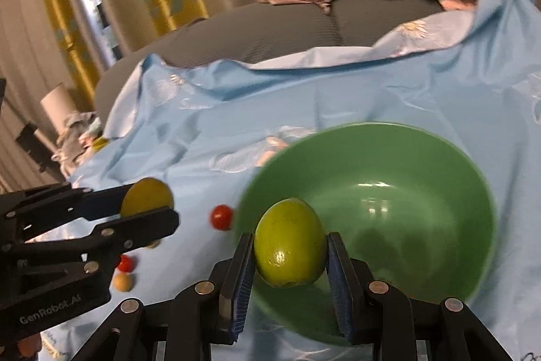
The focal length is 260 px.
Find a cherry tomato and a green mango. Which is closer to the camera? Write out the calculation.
Cherry tomato: pixel (222, 217), depth ≈ 28.4 cm
Green mango: pixel (290, 248), depth ≈ 9.9 cm
Depths: 9.9 < 28.4
Closer to the camera: green mango
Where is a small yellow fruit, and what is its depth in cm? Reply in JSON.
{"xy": [123, 282], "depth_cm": 24.9}
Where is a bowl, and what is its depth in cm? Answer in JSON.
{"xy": [458, 163], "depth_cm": 19.0}
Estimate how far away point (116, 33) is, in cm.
77.3
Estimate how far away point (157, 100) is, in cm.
57.2
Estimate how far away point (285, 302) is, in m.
0.17
